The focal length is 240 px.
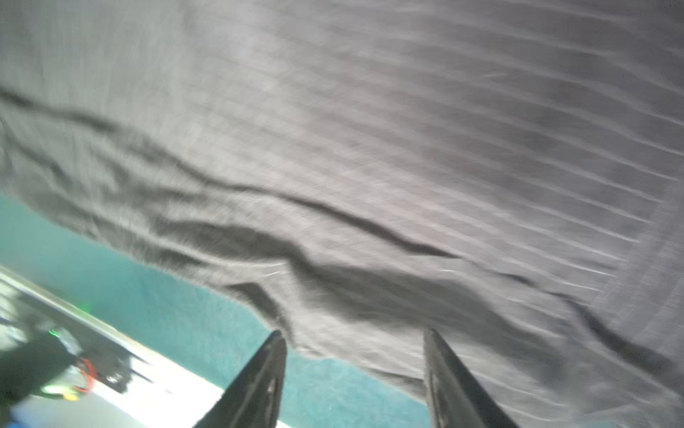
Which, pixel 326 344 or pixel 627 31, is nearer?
pixel 627 31

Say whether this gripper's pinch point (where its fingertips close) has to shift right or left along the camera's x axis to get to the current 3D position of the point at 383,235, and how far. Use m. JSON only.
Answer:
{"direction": "right", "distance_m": 0.027}

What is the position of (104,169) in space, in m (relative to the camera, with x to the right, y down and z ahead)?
(-0.228, -0.033, 0.224)

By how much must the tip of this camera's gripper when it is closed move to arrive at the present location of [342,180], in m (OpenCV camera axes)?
(-0.003, -0.068, 0.077)

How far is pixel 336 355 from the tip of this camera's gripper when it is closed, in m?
0.15

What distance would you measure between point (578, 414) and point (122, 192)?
0.41m

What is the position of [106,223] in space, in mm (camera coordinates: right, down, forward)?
(-238, 15, 235)

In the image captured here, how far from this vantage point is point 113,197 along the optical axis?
22.7 cm

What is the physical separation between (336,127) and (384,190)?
0.05 m

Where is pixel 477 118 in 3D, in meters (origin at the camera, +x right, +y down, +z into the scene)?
(0.076, -0.049, 0.142)

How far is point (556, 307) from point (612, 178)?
82 millimetres

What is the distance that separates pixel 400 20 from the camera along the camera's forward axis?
139 mm

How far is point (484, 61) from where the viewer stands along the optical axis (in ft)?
0.44

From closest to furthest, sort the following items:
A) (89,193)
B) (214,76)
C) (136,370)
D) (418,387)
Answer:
(214,76) → (418,387) → (89,193) → (136,370)

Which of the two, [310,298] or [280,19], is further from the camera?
[310,298]

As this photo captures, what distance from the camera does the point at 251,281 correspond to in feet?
0.72

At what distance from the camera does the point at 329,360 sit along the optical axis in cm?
22.6

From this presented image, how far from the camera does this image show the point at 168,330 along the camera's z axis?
27.9cm

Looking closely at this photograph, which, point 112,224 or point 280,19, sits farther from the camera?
point 112,224

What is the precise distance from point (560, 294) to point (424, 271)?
0.279 ft

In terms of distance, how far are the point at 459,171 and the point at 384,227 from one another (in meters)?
0.06

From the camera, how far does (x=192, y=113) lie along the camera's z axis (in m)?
0.19

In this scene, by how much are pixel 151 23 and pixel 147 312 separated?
27.8 centimetres

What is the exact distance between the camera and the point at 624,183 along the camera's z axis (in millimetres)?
133

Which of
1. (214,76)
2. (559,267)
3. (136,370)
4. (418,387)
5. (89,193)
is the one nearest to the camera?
(559,267)

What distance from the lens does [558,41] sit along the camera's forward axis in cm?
12.4

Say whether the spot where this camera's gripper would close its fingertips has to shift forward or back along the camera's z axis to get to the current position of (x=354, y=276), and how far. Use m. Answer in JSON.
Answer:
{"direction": "forward", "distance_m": 0.097}
